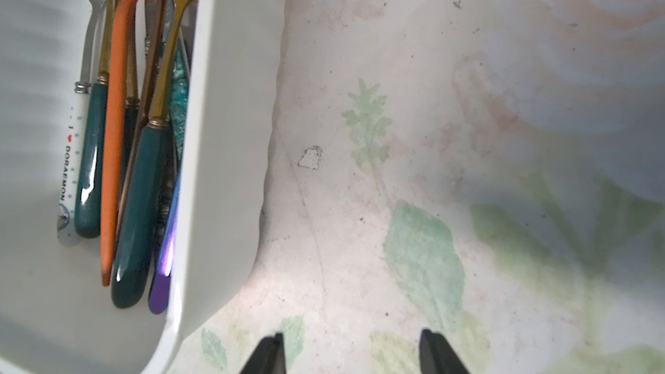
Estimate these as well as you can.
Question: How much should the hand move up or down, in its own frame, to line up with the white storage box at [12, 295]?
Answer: 4.9cm down

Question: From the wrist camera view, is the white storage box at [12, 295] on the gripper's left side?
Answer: yes

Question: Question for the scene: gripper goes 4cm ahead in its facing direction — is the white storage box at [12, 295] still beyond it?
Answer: yes

